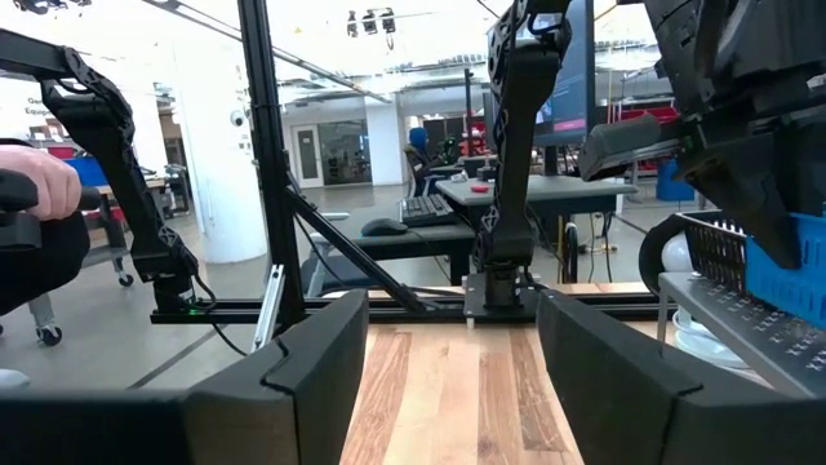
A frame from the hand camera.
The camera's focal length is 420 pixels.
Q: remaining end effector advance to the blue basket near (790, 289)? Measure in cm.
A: 11.0
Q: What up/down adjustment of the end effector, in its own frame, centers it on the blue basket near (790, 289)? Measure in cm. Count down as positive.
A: 5.5
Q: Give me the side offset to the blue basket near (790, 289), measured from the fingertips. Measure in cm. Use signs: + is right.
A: 20.0
